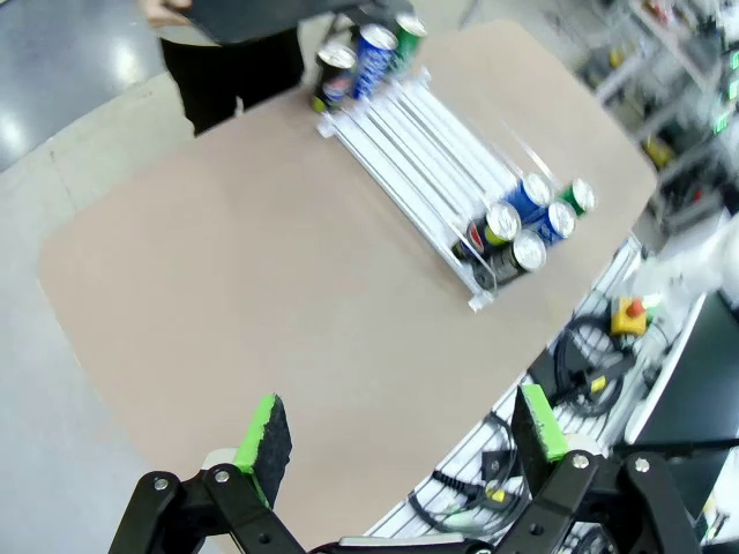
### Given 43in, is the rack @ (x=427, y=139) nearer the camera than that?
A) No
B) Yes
B)

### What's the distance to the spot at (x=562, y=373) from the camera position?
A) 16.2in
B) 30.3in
B)

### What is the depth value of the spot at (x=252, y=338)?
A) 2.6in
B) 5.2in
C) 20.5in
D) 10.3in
C)

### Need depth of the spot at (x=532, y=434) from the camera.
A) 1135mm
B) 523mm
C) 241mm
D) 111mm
D)

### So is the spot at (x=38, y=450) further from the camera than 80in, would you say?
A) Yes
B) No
B)

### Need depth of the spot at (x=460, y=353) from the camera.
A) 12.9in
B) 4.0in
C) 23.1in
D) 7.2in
C)

